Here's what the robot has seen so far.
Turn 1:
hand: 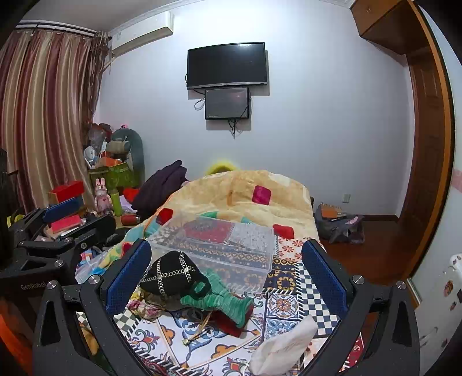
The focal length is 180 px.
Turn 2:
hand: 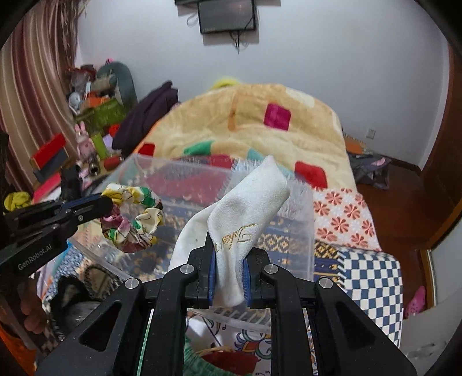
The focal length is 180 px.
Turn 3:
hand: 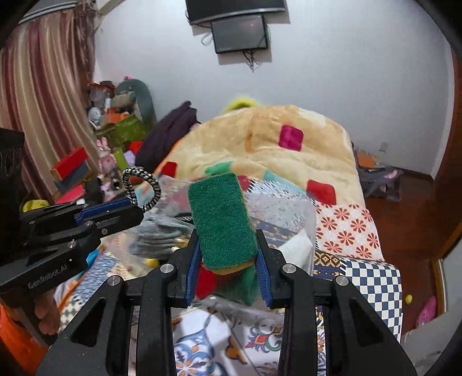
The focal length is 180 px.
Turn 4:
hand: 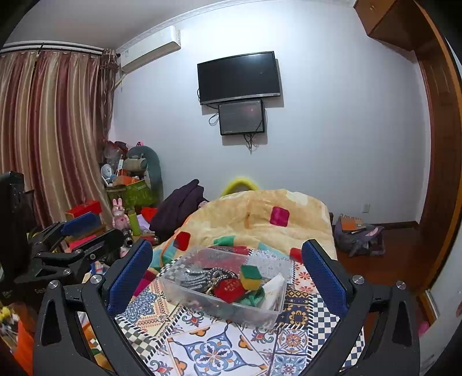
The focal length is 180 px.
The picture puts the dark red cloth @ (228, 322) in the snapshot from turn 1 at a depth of 9.0 inches.
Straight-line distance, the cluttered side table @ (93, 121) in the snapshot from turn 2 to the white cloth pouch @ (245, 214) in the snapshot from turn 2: 66.1 inches.
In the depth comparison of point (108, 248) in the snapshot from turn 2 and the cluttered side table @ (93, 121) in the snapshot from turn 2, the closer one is point (108, 248) in the snapshot from turn 2.
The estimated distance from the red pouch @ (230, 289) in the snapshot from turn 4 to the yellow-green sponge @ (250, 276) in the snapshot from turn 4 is 1.9 inches.
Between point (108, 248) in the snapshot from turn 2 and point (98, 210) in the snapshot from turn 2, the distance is 4.8 inches.
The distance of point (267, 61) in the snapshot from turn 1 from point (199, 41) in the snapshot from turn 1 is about 28.6 inches.
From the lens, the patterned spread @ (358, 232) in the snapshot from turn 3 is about 12.2 inches away.
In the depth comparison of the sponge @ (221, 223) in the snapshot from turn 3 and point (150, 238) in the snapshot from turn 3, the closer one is the sponge @ (221, 223) in the snapshot from turn 3.
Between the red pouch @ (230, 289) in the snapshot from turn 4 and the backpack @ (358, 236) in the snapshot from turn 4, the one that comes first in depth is the red pouch.
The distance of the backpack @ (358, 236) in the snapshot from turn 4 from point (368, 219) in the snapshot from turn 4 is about 20.5 inches.
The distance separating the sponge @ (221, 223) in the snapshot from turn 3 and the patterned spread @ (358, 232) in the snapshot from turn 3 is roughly 14.4 inches.
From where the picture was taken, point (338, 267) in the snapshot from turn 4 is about 3.2 inches away.
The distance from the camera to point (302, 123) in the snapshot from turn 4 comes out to 54.0 inches.
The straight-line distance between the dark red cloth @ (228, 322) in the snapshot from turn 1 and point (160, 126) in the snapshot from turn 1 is 73.3 inches.
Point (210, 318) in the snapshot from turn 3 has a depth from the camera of 7.3 inches.
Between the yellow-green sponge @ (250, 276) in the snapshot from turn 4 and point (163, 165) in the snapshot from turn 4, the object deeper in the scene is point (163, 165) in the snapshot from turn 4.
